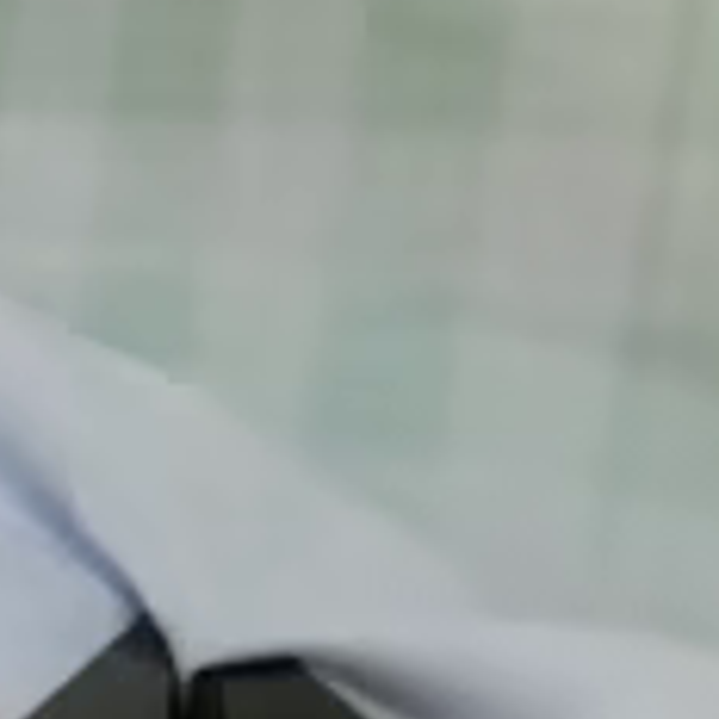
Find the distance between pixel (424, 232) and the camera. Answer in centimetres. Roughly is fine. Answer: The camera is 37cm from pixel (424, 232).
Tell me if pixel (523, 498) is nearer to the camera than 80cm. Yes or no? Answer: Yes.
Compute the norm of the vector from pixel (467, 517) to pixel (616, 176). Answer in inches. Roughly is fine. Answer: Roughly 4in.
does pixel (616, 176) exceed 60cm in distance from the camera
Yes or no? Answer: No.
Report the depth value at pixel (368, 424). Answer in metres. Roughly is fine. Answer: Maybe 0.38m.
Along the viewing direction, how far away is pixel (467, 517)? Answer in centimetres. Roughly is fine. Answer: Estimated at 36cm.
